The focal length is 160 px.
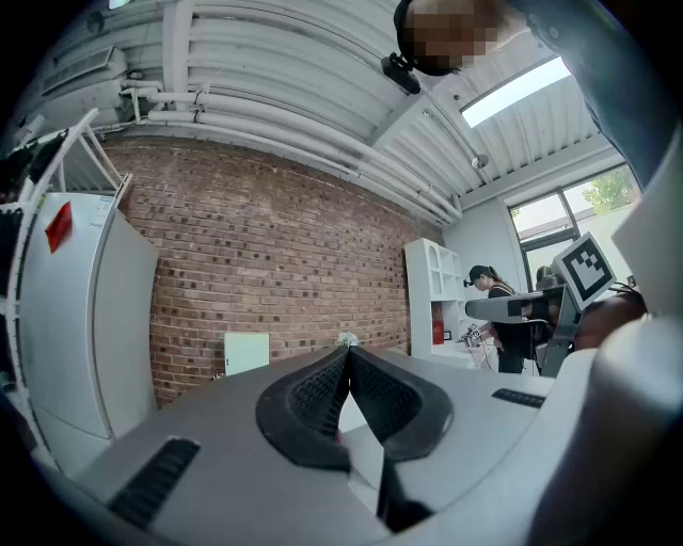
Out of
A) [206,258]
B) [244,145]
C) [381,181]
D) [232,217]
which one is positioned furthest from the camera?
[381,181]

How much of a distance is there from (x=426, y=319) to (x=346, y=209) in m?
1.333

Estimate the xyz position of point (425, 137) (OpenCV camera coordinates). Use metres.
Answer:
(0.914, -1.474, 1.352)

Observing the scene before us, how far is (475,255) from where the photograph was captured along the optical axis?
2.162 meters

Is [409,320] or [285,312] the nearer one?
[285,312]

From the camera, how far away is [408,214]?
210.4cm

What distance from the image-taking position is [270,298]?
1020mm

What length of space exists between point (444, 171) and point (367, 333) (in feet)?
7.567

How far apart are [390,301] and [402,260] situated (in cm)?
53.6

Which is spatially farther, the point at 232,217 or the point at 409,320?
the point at 409,320

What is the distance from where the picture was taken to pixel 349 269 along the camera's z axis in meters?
1.398

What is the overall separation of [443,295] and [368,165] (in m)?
1.564

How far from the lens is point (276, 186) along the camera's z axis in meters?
1.187

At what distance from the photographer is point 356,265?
1449 millimetres

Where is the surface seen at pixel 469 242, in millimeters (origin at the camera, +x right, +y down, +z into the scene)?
(2105, -467, 2254)

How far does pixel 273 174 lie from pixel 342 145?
0.698 meters

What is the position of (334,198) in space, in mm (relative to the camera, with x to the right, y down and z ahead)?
(-73, -692, 1472)

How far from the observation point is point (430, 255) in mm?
1617

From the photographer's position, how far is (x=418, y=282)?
1563 millimetres

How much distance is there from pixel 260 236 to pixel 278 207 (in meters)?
0.280

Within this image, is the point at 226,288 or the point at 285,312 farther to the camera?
the point at 285,312

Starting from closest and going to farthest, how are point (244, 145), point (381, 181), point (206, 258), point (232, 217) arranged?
point (206, 258) → point (232, 217) → point (244, 145) → point (381, 181)

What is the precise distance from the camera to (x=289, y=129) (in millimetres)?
1054
